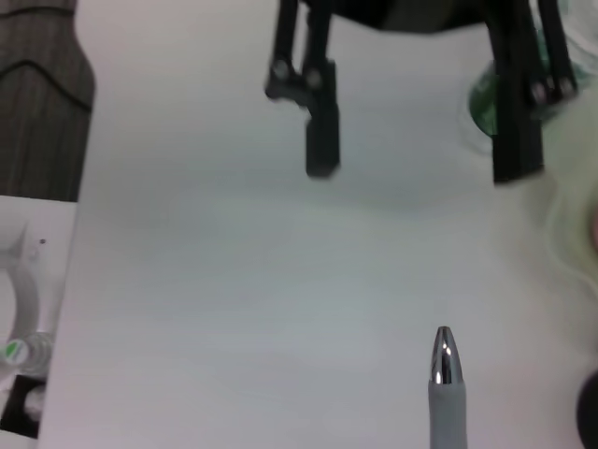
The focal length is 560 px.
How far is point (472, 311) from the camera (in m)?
0.41
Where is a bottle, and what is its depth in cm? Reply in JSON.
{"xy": [28, 353], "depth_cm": 70.4}
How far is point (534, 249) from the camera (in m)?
0.43
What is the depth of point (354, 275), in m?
0.41
